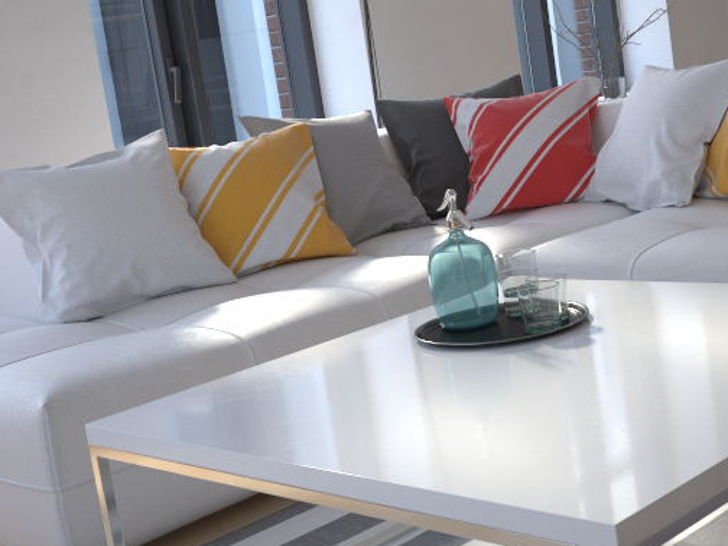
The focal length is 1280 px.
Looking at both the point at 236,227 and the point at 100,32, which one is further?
the point at 100,32

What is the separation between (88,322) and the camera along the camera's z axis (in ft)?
10.7

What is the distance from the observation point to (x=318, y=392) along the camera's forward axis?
2.12 meters

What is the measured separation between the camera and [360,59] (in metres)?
5.57

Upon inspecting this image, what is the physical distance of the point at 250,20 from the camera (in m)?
5.69

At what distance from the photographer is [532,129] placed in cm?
406

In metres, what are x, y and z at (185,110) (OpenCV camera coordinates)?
(-0.74, -0.68, 5.43)

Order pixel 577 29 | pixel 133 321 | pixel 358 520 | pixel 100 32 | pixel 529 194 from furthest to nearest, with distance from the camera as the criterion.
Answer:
1. pixel 577 29
2. pixel 100 32
3. pixel 529 194
4. pixel 133 321
5. pixel 358 520

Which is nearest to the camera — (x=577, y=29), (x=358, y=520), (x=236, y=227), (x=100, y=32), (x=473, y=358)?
(x=473, y=358)

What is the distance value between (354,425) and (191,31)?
372 cm

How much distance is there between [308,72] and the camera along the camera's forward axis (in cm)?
576

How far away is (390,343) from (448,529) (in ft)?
2.87

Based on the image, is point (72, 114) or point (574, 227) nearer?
point (574, 227)

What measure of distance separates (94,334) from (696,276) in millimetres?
1437

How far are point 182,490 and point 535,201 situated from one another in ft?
5.68

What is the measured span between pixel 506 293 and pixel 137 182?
4.52ft

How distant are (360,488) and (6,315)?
2293 millimetres

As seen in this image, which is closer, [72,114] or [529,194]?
[529,194]

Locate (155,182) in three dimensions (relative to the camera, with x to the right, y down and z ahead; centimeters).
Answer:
(-56, -24, 350)

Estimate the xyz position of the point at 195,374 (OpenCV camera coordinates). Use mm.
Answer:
(-356, 216, 2764)

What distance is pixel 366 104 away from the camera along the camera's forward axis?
5604 mm

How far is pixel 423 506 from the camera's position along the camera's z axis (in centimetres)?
157

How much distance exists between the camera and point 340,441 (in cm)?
183
